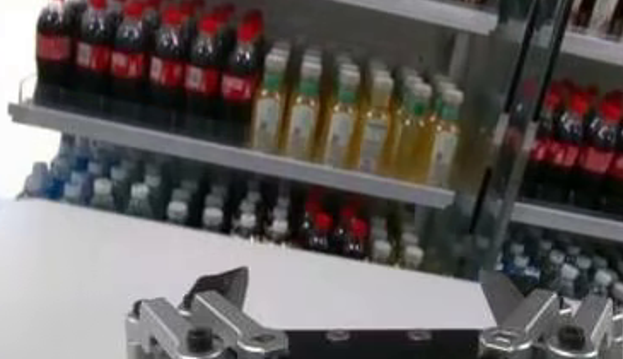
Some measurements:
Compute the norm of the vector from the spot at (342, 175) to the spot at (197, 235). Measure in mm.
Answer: 555 mm
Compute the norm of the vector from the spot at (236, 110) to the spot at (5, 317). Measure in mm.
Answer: 726 mm
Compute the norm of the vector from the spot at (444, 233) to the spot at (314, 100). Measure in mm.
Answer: 382 mm
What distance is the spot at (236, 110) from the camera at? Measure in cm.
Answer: 110.8 cm
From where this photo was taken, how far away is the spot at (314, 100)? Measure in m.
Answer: 1.104 m
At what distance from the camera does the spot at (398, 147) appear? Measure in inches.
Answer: 44.6 in
